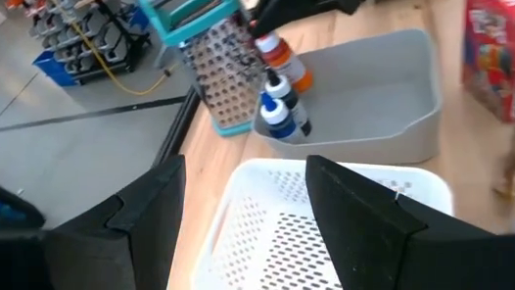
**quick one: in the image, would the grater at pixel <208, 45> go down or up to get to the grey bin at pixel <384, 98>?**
down

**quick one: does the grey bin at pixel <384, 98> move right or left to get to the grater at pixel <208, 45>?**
left

